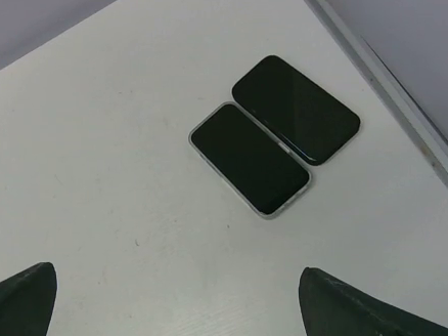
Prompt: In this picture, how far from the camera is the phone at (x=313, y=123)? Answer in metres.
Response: Roughly 0.452 metres from the viewpoint.

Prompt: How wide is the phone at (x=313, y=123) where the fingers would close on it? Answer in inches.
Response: About 3.0 inches.

